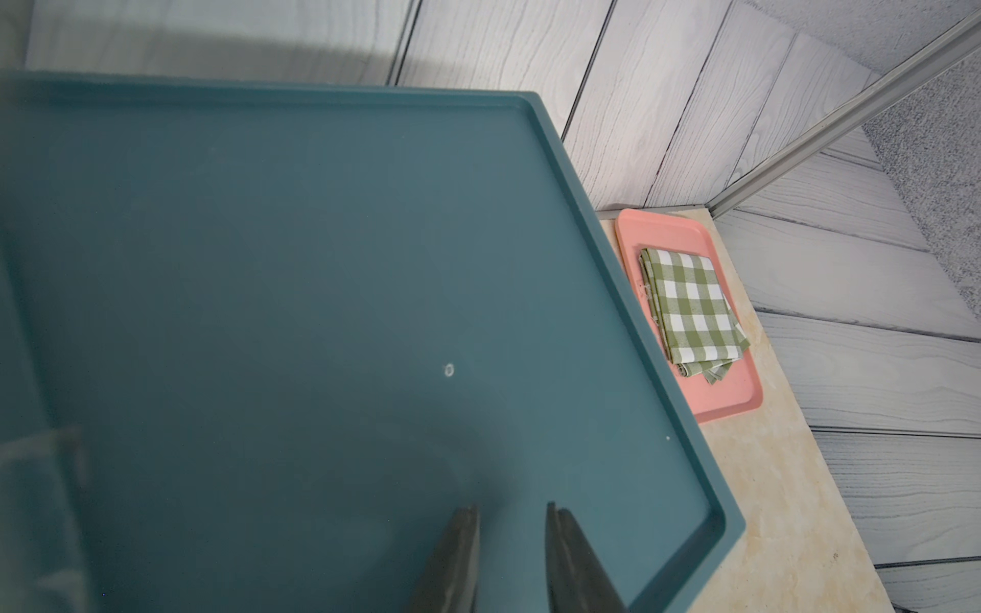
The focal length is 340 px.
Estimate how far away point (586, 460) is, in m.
0.122
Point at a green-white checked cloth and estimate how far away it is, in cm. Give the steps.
Pixel: (703, 335)
Edges: (662, 250), (721, 377)
Apparent size = sqrt((721 - 662)^2 + (377 - 250)^2) = 140 px
Physical size ≈ 19.3 cm
Depth = focal length * physical size / apparent size = 340 * 19.3 / 140 = 46.9 cm
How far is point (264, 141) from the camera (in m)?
0.118
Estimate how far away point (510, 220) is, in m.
0.150
